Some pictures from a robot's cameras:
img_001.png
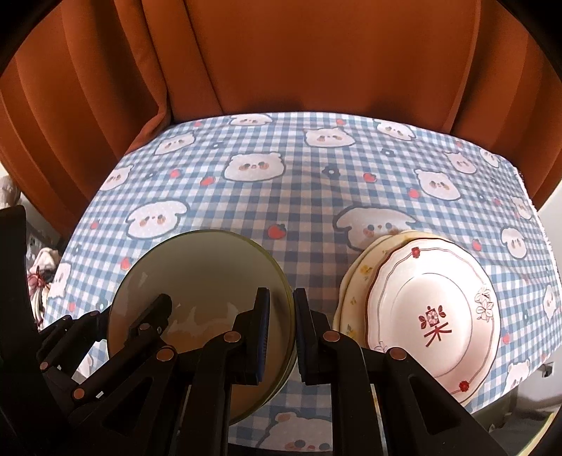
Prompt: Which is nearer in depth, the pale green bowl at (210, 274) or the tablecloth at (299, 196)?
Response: the pale green bowl

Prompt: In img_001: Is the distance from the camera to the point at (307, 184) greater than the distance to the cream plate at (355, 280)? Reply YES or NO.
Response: YES

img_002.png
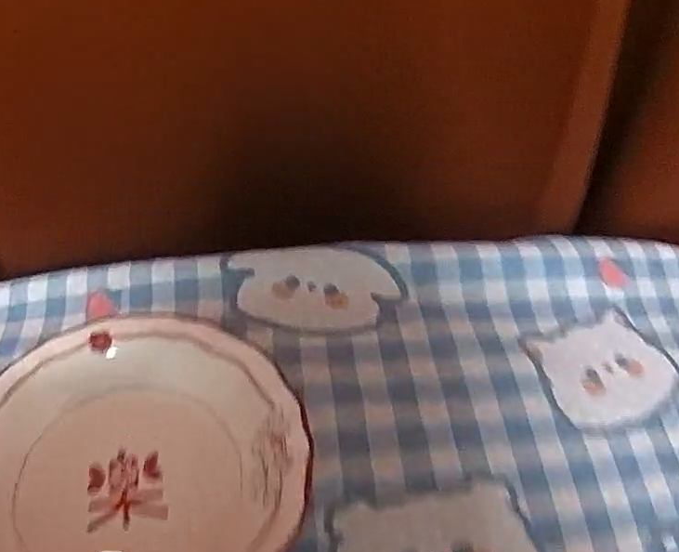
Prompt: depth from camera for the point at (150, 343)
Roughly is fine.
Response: 28 cm

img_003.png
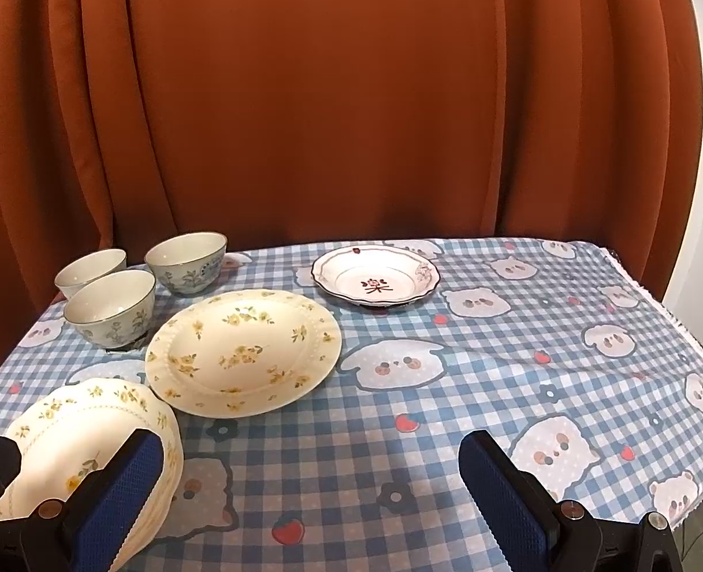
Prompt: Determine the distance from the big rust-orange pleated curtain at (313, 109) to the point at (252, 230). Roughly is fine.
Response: 24 cm

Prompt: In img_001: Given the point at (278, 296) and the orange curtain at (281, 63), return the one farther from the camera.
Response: the orange curtain at (281, 63)

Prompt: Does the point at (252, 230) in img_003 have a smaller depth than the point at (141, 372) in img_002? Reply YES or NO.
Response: NO

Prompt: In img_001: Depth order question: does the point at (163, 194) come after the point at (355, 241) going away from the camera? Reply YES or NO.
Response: YES

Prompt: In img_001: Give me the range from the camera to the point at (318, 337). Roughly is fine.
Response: 8 cm

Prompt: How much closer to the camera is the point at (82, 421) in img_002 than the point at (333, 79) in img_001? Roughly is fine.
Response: 10 cm

